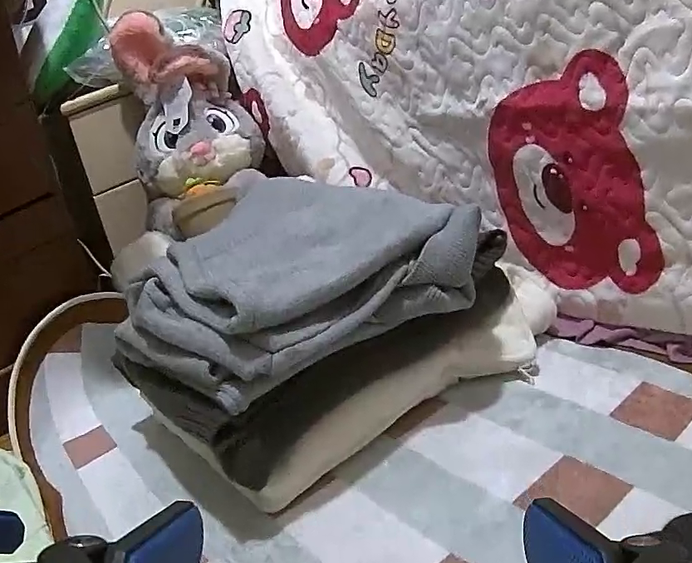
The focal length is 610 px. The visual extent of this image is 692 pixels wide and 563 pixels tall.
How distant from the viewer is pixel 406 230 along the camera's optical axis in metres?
0.50

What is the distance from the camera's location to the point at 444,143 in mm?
739

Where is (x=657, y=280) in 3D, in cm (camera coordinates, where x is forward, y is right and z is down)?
(54.2, 29.8, -0.8)

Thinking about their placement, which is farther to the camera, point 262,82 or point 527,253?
point 262,82

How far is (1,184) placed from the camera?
681 millimetres

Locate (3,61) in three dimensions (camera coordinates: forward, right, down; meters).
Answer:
(0.640, -0.413, -0.282)

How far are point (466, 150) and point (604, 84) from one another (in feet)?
0.70

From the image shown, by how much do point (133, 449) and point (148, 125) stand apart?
20.78 inches

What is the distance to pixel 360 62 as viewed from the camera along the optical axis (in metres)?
0.81

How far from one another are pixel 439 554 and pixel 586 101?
1.396ft

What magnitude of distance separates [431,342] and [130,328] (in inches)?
10.73

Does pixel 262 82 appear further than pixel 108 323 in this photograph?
Yes

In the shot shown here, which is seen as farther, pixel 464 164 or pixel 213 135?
pixel 213 135

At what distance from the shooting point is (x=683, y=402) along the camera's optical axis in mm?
487

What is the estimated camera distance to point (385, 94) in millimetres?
795

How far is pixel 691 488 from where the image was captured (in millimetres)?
392

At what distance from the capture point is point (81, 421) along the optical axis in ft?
2.27

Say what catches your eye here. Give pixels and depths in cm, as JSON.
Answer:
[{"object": "plush grey rabbit", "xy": [192, 144], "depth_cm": 87.9}, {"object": "checked rug", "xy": [537, 443], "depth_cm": 48.7}]
